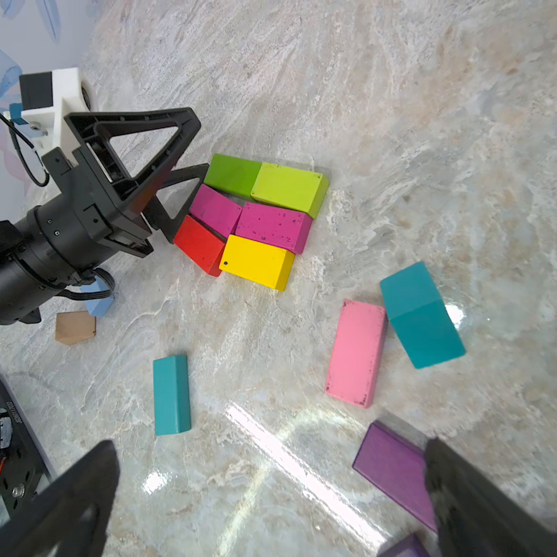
Input: 1 cm wide hole, the teal block seen at (170, 368) pass or not
Output: no
Input: how wide would u say the pink block seen at (361, 320) is
Reply in plain English.
Output: I'd put it at 3.0 cm.
Input: The teal block seen at (170, 368) and the pink block seen at (361, 320): distance? Reply in plain English.
Output: About 17.3 cm.
